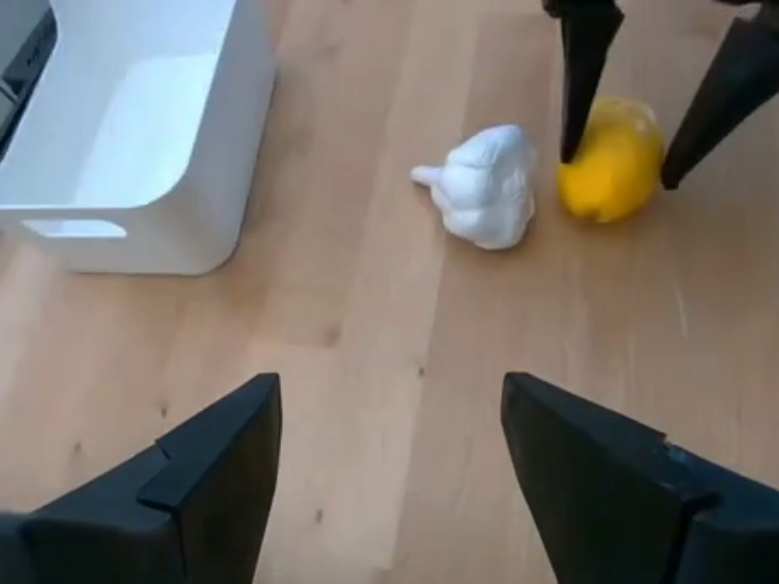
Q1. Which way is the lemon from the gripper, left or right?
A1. right

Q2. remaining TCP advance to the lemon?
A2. 6.6 in

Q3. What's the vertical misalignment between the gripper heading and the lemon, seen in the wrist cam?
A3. up: 1.0 in

